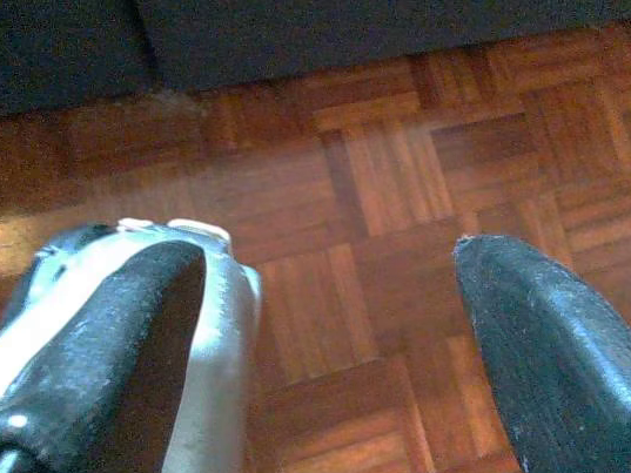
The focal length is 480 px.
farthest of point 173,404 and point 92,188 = Point 92,188
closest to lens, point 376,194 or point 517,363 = Point 517,363
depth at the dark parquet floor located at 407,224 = 632 mm
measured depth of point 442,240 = 635 mm
